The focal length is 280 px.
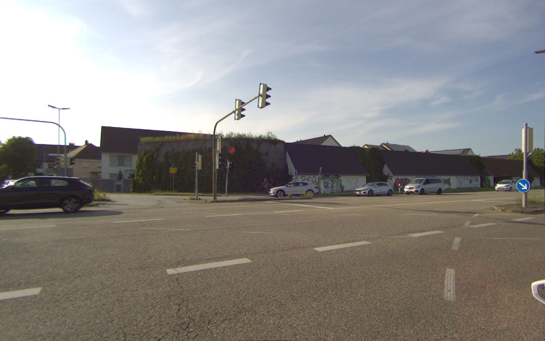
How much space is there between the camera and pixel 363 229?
736 centimetres

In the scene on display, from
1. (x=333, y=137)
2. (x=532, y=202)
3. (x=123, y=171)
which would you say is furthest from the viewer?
(x=333, y=137)

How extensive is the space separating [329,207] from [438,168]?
4610cm

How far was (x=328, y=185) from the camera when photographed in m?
32.4

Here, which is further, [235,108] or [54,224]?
[235,108]

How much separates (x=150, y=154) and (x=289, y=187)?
20.5 m

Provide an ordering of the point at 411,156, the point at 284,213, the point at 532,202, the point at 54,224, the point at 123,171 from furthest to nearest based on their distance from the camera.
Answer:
the point at 411,156
the point at 123,171
the point at 532,202
the point at 284,213
the point at 54,224

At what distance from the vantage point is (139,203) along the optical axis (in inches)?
639

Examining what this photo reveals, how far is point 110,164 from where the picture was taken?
4213 centimetres

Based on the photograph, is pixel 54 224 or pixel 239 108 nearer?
pixel 54 224

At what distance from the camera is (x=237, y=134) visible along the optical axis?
33855 mm

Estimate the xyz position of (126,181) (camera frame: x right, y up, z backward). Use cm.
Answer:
(-1922, -111, -3629)

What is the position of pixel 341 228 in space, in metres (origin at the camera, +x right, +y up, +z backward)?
(1.83, -1.46, -7.68)

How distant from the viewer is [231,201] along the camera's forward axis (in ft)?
59.3

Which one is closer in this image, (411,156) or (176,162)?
(176,162)

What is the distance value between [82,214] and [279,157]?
27.0 meters

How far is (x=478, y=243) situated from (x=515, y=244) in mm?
792

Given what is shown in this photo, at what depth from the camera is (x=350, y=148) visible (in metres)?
42.7

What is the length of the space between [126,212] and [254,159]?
23.1 metres

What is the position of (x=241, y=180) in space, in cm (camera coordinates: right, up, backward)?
(-385, -83, -3267)

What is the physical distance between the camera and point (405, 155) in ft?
159

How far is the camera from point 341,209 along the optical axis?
1207cm

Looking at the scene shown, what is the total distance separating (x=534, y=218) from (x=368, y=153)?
117ft
